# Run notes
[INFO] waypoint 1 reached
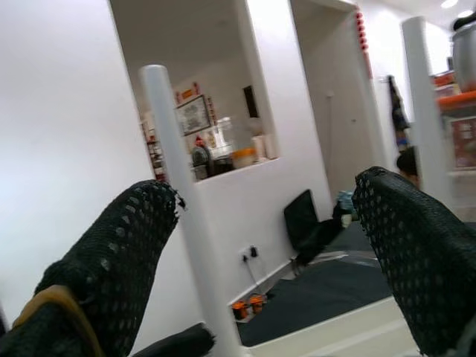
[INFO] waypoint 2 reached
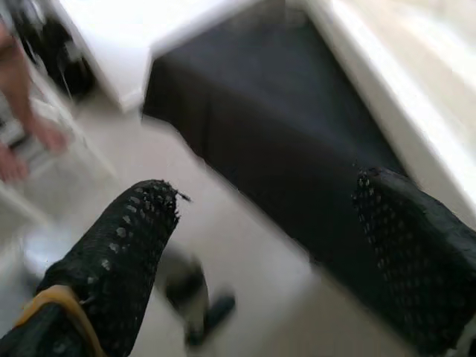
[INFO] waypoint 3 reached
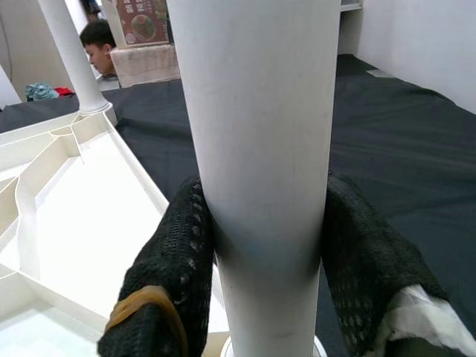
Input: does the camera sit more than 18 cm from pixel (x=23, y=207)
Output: yes
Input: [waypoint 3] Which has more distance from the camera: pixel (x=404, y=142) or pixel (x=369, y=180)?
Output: Pixel (x=404, y=142) is further.
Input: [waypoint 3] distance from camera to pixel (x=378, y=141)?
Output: The camera is 43.5 cm from pixel (x=378, y=141).
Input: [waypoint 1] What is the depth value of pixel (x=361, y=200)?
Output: 9.1 cm.
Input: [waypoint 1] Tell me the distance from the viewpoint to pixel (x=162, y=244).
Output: The depth is 8.6 cm.
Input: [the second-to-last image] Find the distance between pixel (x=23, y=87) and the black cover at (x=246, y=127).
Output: About 85.4 cm apart.
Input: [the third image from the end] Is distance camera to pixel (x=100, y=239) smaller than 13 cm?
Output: yes
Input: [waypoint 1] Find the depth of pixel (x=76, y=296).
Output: Estimated at 6.0 cm.
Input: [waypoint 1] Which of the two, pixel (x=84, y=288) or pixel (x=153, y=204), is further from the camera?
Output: It's pixel (x=153, y=204).
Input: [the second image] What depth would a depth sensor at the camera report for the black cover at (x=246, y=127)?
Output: The depth is 31.0 cm.
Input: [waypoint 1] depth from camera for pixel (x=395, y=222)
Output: 7.3 cm from the camera.
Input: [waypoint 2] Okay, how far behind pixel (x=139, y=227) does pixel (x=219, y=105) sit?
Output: It's 26.9 cm deeper.
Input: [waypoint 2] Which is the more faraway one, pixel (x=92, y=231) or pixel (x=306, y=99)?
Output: Pixel (x=306, y=99) is more distant.
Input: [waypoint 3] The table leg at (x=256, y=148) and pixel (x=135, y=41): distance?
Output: 119.5 cm or so.
